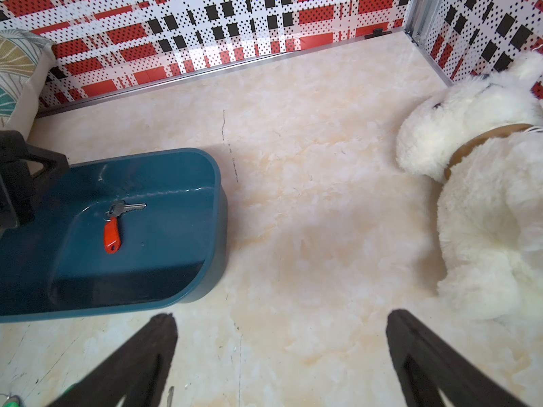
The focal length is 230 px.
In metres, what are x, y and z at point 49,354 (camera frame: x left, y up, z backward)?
(0.243, -0.154, -0.260)

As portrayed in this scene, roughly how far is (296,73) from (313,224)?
0.283 m

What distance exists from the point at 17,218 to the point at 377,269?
0.322m

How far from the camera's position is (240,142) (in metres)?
0.361

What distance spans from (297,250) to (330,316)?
2.87 inches

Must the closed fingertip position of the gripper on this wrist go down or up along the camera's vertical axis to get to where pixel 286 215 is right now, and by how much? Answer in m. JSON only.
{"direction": "up", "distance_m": 0.035}

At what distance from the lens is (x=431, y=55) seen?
0.459m

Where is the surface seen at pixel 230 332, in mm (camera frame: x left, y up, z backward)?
(42, -126, -241)

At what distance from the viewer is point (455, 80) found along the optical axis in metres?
0.414

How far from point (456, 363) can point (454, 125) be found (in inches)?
9.23

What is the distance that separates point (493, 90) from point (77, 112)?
646mm

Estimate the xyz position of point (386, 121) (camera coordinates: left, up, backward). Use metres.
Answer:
(-0.173, 0.114, -0.336)

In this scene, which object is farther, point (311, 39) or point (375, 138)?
point (311, 39)

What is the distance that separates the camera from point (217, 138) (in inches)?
14.64

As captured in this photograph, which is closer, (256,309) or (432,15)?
(256,309)

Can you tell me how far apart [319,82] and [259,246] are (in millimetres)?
292

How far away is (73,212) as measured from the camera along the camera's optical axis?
330mm

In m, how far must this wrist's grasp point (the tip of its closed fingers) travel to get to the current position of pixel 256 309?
0.164

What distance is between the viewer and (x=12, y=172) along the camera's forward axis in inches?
6.95

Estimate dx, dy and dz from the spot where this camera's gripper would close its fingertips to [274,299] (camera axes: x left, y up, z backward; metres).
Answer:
(0.001, -0.048, -0.154)

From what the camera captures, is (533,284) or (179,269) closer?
(533,284)

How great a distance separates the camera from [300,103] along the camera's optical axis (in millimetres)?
381

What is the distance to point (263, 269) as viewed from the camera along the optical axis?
0.266 metres

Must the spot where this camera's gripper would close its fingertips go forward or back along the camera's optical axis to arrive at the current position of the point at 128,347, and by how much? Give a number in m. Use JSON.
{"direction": "back", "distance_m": 0.018}

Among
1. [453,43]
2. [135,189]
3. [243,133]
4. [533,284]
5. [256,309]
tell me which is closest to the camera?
[533,284]

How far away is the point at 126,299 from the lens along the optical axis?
0.891ft

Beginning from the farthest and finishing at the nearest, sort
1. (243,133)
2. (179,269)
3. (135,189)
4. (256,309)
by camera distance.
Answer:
1. (243,133)
2. (135,189)
3. (179,269)
4. (256,309)
